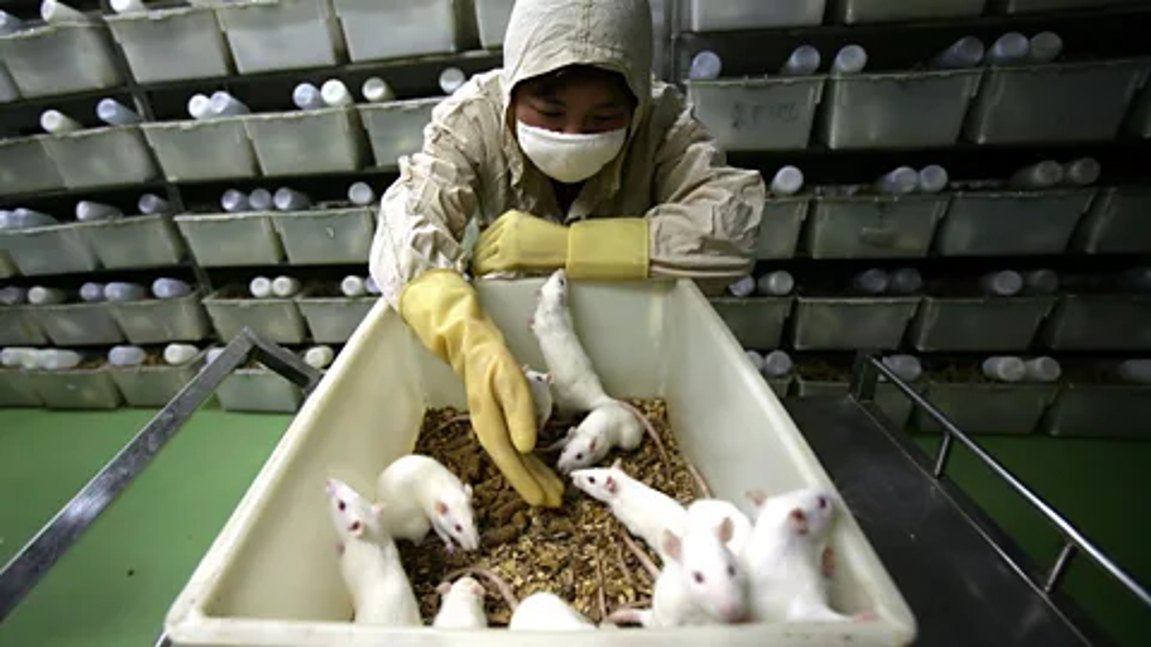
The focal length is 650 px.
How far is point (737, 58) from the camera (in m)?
1.427
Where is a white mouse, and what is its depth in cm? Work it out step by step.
Position in the image: (370, 561)
Endpoints: (336, 480), (396, 624)
Size in pixels = √((396 - 336)² + (624 - 480)²) = 156 px
True size ≈ 14.8 cm
Depth = focal length · true size / size in pixels = 650 · 14.8 / 156 = 61.7 cm
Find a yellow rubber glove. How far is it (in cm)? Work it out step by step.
Position in the image: (483, 379)
Endpoints: (425, 274), (552, 506)
Size in pixels = √((552 - 425)² + (506 - 274)²) = 264 px
True size ≈ 29.1 cm
Depth = focal length · true size / size in pixels = 650 · 29.1 / 264 = 71.6 cm
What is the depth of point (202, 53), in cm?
140.0
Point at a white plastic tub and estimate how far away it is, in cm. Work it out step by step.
Position in the image: (308, 142)
Endpoints: (252, 142), (363, 144)
Size in pixels = √((363 - 252)² + (144 - 142)²) = 111 px
True size ≈ 24.8 cm
Depth = focal length · true size / size in pixels = 650 · 24.8 / 111 = 145.2 cm
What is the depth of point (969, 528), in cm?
84.2
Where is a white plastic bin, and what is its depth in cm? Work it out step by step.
Position in the image: (895, 109)
Endpoints: (821, 118), (974, 94)
Size in pixels = √((974 - 821)² + (118 - 94)²) = 155 px
True size ≈ 30.7 cm
Depth = focal length · true size / size in pixels = 650 · 30.7 / 155 = 128.7 cm
